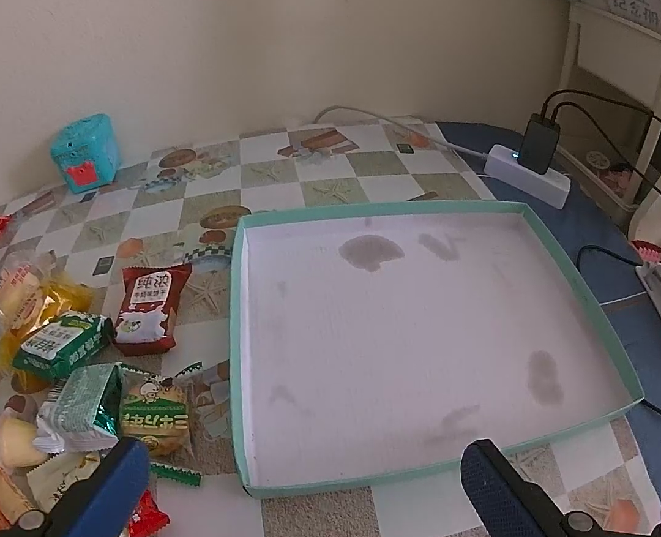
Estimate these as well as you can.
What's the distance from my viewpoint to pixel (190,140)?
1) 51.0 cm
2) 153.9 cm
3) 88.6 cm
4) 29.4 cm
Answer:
1)
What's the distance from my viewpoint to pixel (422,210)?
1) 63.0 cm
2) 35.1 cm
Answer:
2)
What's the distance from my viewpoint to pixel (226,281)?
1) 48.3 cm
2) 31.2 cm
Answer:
2)
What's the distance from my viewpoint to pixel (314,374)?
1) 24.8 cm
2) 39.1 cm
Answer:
1)
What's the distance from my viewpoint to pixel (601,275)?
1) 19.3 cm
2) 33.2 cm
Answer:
2)
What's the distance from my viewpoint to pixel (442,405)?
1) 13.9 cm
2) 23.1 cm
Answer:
2)
